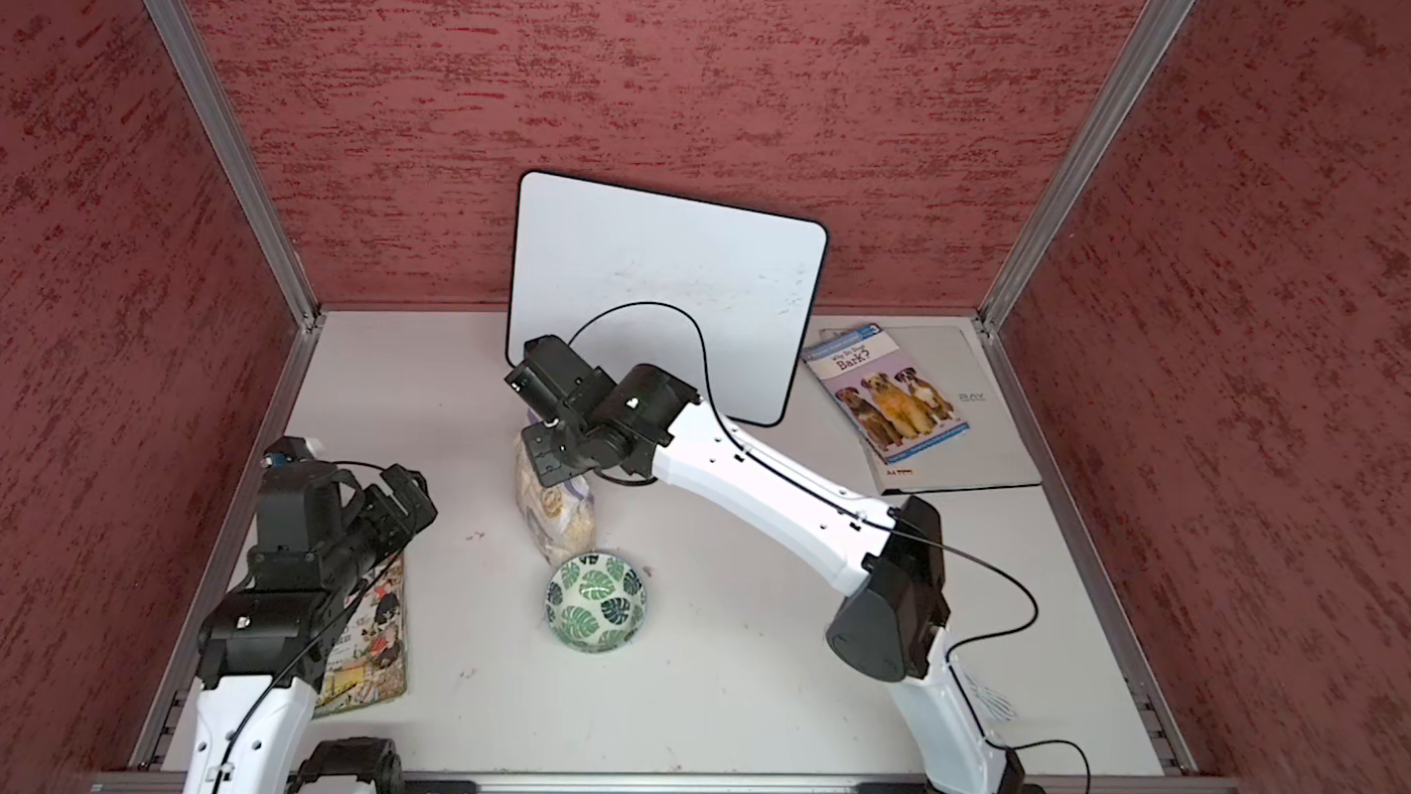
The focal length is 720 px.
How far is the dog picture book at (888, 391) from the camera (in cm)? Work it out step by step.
Actual size ≈ 21.4 cm
Opposite edges: (846, 336), (929, 446)
Size in the image = √((929 - 846)² + (446 - 336)²) = 138 px
Depth = focal length × actual size / size in the image = 720 × 21.4 / 138 = 111.7 cm
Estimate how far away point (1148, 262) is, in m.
0.915
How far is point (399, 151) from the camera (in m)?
1.040
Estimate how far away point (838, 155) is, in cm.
103.9
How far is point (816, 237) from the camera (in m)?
0.900
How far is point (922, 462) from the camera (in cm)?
102.5
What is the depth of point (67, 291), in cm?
72.9
